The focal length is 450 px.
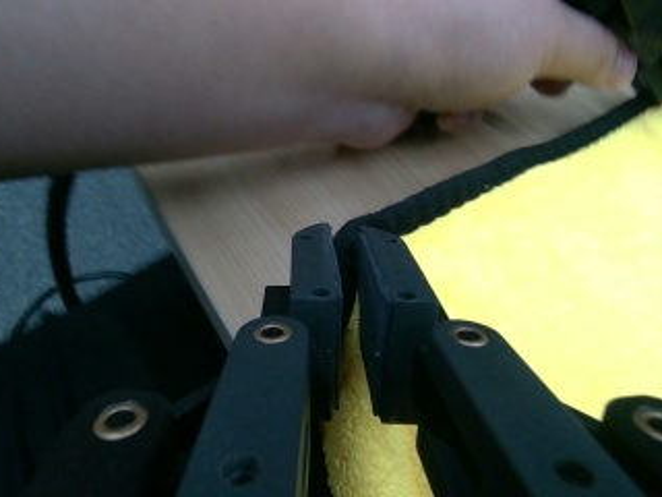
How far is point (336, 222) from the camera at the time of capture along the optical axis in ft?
0.628

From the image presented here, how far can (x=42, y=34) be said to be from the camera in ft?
0.405

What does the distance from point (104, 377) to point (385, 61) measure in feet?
0.658

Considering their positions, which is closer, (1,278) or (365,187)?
(365,187)

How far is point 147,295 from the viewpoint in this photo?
0.261 m

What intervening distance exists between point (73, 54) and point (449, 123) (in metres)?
0.166

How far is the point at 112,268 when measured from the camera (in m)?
0.883

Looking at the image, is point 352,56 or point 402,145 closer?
point 352,56

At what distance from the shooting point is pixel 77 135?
144 mm

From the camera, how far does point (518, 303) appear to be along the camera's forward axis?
0.559 feet

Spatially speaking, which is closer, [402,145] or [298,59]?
[298,59]

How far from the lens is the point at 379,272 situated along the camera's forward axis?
0.288ft

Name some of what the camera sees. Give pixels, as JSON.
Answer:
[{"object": "cloth", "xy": [582, 237]}]

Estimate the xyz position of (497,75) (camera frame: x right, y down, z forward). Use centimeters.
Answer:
(7.0, -7.3, 19.2)

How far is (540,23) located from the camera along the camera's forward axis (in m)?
0.190

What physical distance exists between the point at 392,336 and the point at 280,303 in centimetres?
2.4

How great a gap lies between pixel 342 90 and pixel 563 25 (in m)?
0.105

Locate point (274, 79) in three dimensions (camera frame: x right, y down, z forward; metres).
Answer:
(-0.020, -0.060, 0.158)
